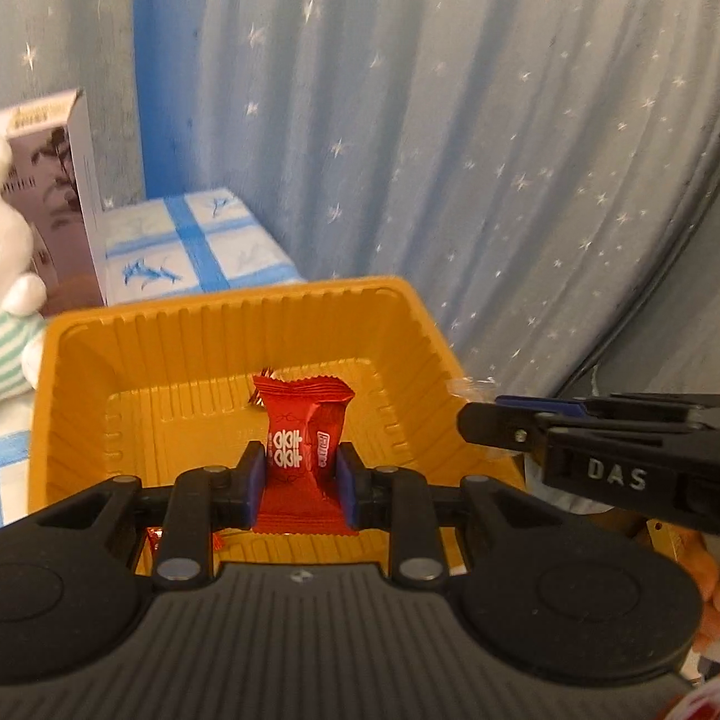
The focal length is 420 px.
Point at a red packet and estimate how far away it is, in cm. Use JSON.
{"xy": [306, 442], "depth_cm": 14.2}
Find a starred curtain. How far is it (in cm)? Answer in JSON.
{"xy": [477, 166], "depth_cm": 60.2}
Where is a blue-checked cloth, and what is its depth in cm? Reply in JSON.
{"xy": [200, 243], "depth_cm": 44.2}
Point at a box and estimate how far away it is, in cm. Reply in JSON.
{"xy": [56, 183], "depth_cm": 26.0}
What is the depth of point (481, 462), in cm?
23.3
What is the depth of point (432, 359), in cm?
28.1
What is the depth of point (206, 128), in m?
0.48
